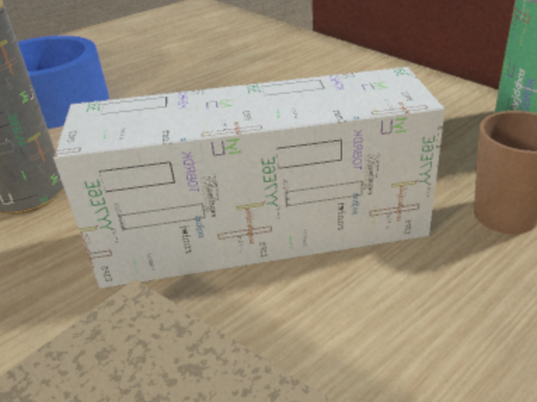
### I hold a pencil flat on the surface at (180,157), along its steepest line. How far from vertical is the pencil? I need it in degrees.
0°

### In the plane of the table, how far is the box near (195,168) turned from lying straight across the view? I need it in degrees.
8°

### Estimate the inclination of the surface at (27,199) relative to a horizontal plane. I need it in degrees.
90°

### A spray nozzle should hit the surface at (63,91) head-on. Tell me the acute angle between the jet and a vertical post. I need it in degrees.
90°

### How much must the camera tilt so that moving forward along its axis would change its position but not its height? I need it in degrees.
36°

